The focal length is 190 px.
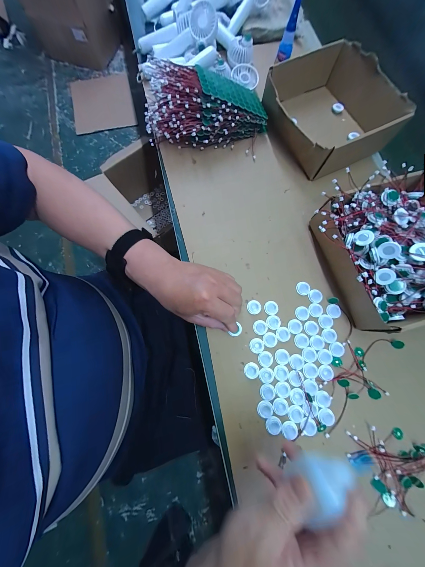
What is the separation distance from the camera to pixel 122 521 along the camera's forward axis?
2.637 ft

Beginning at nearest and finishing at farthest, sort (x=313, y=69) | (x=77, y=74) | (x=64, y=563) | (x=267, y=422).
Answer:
(x=267, y=422), (x=313, y=69), (x=64, y=563), (x=77, y=74)

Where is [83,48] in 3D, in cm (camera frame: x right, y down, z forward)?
(-96.4, -174.7, 141.7)

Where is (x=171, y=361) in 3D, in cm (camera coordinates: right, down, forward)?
(-9.1, 17.3, 41.8)

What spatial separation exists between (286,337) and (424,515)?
0.918ft

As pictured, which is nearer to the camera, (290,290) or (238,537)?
(238,537)

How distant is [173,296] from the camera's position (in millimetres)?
260

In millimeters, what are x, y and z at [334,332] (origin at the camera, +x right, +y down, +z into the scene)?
(195, 79, 306)

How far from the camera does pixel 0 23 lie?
1374 millimetres

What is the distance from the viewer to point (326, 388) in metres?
0.291

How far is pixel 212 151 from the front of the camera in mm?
391

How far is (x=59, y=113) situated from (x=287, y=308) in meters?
1.978

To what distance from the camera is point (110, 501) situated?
32.39 inches

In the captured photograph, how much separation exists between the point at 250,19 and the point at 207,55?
0.214 meters

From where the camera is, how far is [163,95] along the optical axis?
324mm

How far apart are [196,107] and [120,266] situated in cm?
29.8

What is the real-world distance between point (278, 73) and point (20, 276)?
53.6 centimetres

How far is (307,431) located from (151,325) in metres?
0.329

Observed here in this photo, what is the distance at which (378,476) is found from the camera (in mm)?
263

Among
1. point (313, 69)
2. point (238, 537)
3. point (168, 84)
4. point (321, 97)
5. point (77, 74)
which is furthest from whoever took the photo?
point (77, 74)

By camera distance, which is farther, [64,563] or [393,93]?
[64,563]

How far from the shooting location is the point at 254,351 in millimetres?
302

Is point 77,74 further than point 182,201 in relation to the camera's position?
Yes
